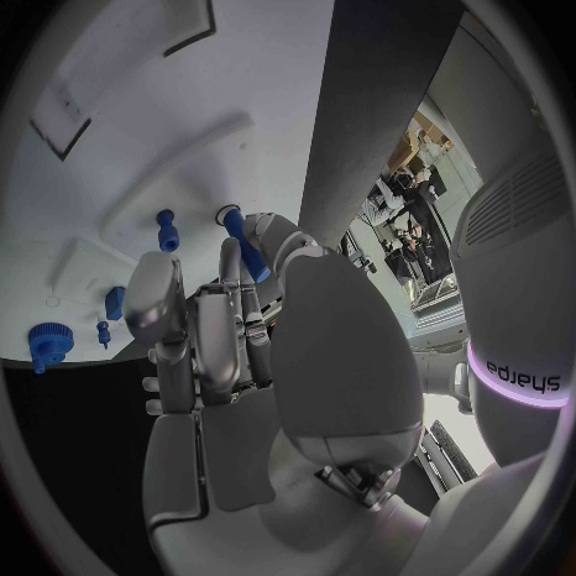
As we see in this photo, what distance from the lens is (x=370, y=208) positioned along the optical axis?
219.9cm

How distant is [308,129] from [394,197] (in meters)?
2.349

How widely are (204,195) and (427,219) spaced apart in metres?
2.639

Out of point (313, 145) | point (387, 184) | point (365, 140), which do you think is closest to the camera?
point (313, 145)

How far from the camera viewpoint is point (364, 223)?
2.925 meters

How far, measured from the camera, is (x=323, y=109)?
9.8 centimetres

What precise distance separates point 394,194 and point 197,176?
2514 mm

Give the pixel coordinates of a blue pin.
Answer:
[245, 246]

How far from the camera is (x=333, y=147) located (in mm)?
141

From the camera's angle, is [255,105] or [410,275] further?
[410,275]

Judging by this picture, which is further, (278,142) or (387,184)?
(387,184)

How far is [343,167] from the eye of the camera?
17.8cm

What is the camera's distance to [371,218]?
2.191 m

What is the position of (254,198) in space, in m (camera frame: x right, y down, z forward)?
(-0.029, -0.061, 0.131)

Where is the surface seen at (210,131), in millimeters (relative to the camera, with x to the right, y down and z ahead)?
(-42, -68, 69)

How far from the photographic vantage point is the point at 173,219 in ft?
0.309

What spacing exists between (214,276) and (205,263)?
0.132 ft

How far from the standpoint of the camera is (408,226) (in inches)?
83.78
